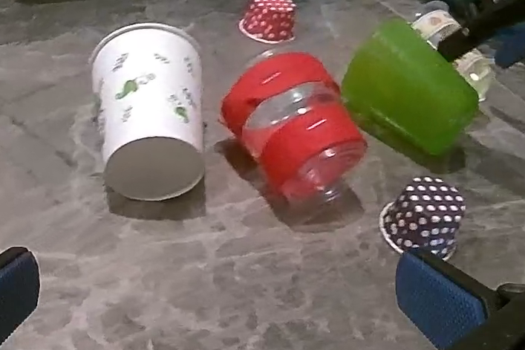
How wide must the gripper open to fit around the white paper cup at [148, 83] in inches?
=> about 2.2 inches
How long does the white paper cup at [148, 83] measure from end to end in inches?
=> about 4.0 inches
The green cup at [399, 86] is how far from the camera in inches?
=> about 14.3 inches
